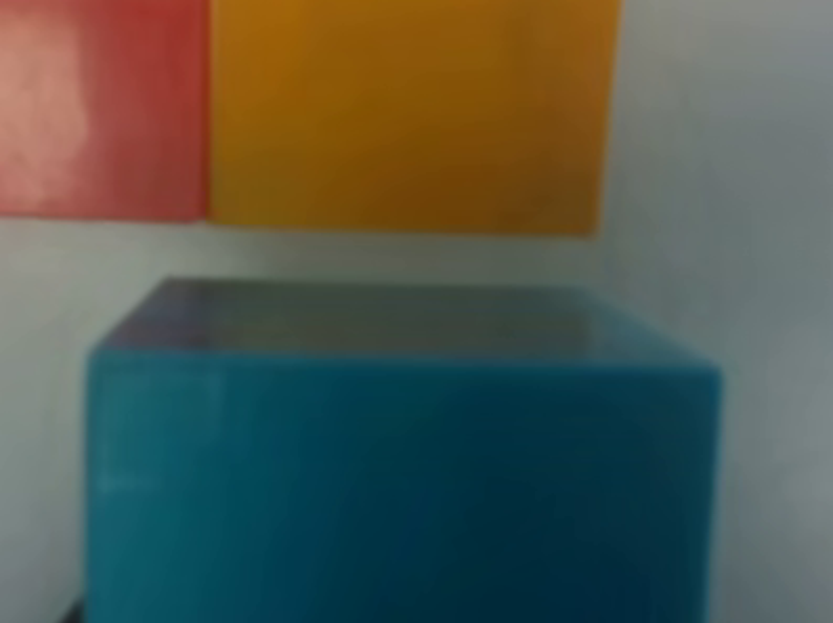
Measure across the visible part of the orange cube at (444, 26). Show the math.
Physical size ≈ 4.0 cm
Edges: (212, 24), (615, 28)
Apparent size = √((615 - 212)² + (28 - 24)²) = 403 px
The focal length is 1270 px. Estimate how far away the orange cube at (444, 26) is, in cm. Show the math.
Distance = focal length · physical size / apparent size = 1270 · 4.0 / 403 = 12.6 cm
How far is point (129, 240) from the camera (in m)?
0.164
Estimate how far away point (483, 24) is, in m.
0.125
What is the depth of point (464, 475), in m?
0.093
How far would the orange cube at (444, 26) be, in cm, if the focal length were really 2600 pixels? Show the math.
Distance = focal length · physical size / apparent size = 2600 · 4.0 / 403 = 25.8 cm
